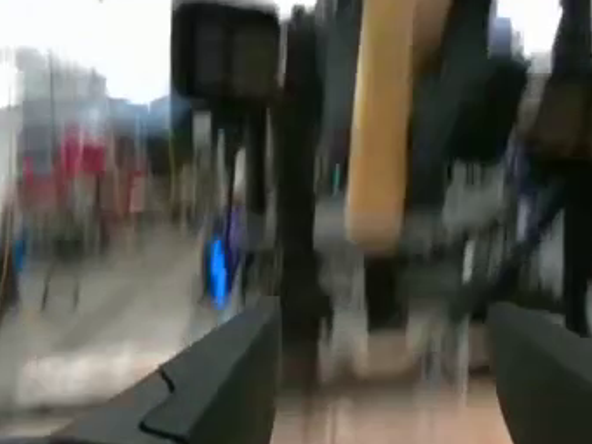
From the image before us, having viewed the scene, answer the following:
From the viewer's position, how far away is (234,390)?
7.4cm

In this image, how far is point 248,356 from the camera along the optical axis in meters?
0.082

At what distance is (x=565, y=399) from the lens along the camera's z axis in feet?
0.246

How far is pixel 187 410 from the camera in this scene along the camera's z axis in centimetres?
6.5

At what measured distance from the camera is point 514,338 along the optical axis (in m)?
0.091

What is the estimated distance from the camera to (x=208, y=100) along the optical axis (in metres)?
0.230

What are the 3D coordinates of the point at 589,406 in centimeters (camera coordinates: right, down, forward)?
(3.7, 2.3, 6.9)

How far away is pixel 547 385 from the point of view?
7.9 cm

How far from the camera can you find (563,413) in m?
0.075

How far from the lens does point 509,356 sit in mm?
93
